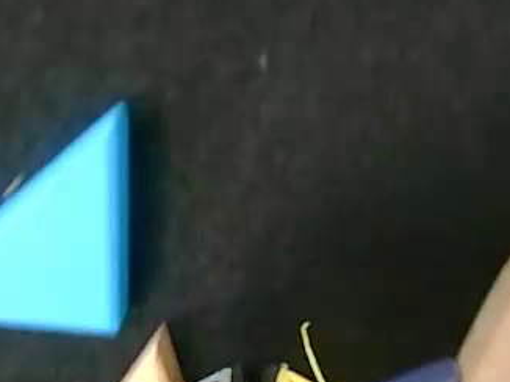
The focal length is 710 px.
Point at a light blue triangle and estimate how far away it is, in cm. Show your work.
Location: (43, 265)
Endpoints: (4, 204), (116, 332)
Apparent span = √((116 - 4)² + (332 - 204)²) = 170 px
Actual span ≈ 2.4 cm
Depth = focal length × actual span / apparent span = 710 × 2.4 / 170 = 10.0 cm
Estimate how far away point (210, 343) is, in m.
0.117
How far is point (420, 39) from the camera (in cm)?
9.1
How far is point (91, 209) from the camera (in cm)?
9.8
